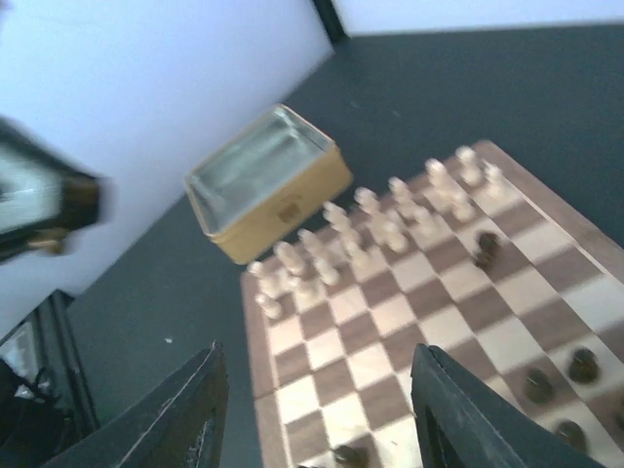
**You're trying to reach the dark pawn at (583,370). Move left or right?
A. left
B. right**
B

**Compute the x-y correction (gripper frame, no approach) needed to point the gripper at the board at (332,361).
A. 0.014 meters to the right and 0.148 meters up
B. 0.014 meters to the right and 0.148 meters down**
B

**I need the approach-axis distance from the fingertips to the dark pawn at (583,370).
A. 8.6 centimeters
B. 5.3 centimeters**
A

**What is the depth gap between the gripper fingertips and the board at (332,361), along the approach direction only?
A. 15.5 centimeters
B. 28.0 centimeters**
A

